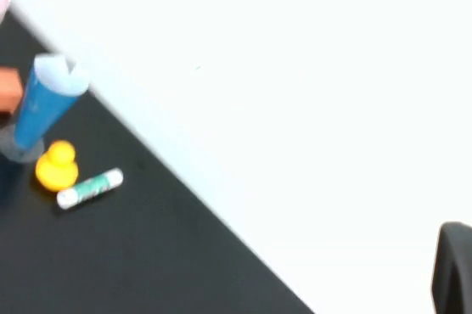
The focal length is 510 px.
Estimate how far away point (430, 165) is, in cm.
65.7
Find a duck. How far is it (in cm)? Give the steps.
Location: (57, 171)
Edge pixels: (52, 144), (60, 190)
Size in pixels = √((60 - 52)² + (190 - 144)²) = 47 px
Actual size ≈ 5.6 cm
Distance = focal length · actual size / size in pixels = 510 · 5.6 / 47 = 60.8 cm
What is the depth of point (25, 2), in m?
0.811
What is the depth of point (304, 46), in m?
0.655
